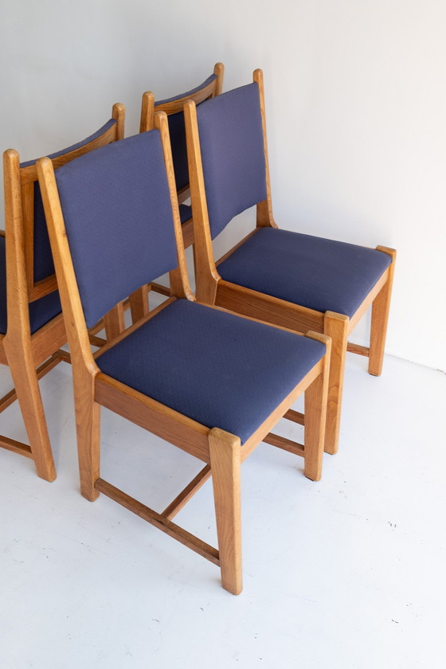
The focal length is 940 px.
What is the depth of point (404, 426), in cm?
243.2
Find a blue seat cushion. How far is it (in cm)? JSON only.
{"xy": [213, 365], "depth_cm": 194.4}
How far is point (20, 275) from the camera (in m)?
1.952
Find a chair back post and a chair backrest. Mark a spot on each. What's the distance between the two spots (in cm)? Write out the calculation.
Chair back post: pixel (65, 272), depth ≈ 186.6 cm
Chair backrest: pixel (117, 220), depth ≈ 195.3 cm
Gap in the image plane ≈ 14.7 cm
Depth gap = 195.3 - 186.6 = 8.7 cm
Distance = √(gap in the image plane² + depth gap²) = √(14.7² + 8.7²) = 17.1 cm
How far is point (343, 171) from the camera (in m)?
2.503
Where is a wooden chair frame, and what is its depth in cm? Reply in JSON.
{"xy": [161, 415], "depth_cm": 189.4}
